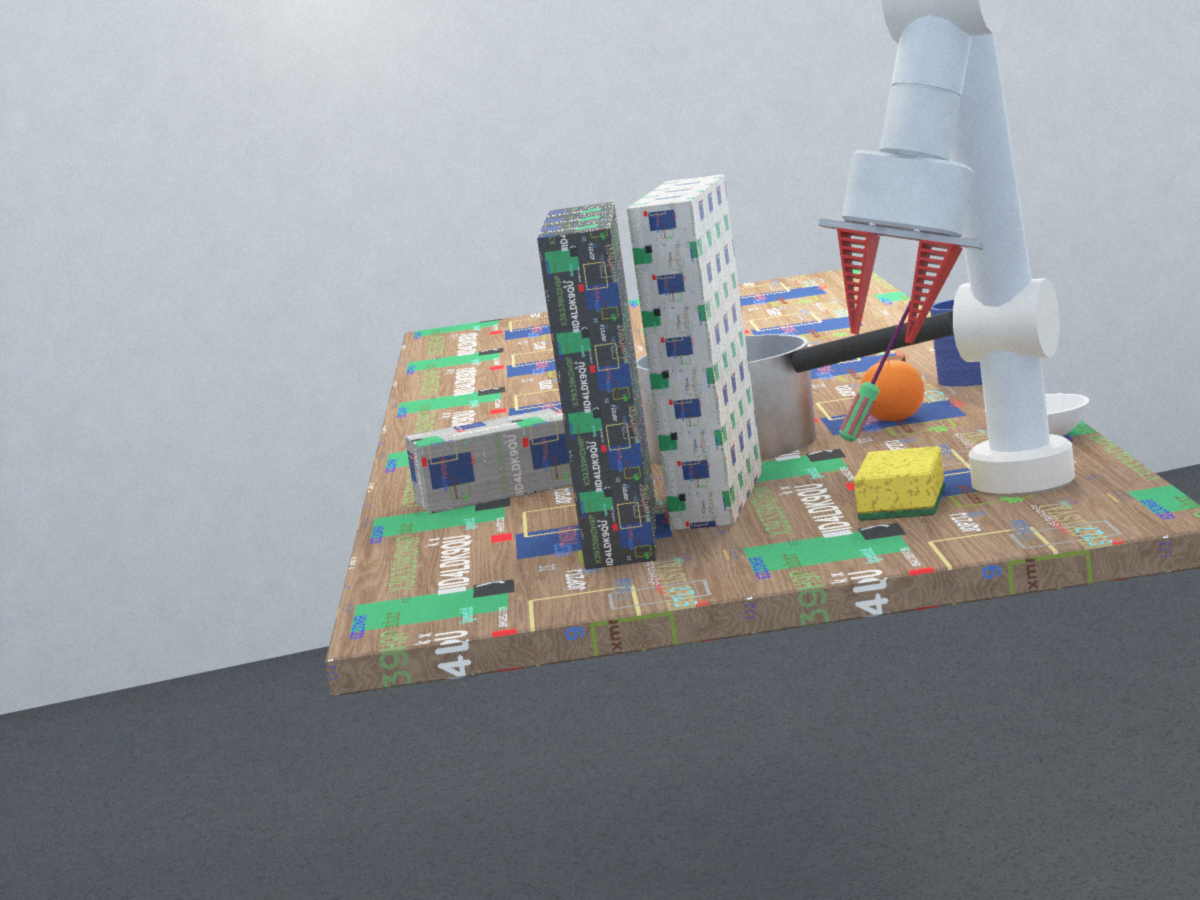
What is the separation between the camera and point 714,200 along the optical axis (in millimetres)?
2023

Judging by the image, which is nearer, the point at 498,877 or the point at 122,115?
the point at 498,877

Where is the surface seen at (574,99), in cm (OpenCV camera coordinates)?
(-5.7, -78.3, 517.8)

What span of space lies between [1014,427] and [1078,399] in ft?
0.770

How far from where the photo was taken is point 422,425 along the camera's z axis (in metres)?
2.628

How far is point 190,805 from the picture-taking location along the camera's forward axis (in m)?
4.266

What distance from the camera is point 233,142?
4987mm

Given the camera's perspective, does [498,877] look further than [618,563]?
Yes

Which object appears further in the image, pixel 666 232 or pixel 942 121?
pixel 666 232

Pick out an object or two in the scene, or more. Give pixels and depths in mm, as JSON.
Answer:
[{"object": "box", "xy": [489, 460], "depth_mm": 2174}]

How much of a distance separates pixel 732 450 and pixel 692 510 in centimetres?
6.8

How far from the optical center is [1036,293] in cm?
188.7

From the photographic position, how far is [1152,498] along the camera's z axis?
1.851 m

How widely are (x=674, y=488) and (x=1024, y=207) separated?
3.731m

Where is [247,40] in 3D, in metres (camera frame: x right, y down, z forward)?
(-0.755, -0.877, 4.962)

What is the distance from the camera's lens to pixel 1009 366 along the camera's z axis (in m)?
1.910

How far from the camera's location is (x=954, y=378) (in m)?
2.415

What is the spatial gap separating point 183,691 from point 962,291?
3.384 metres
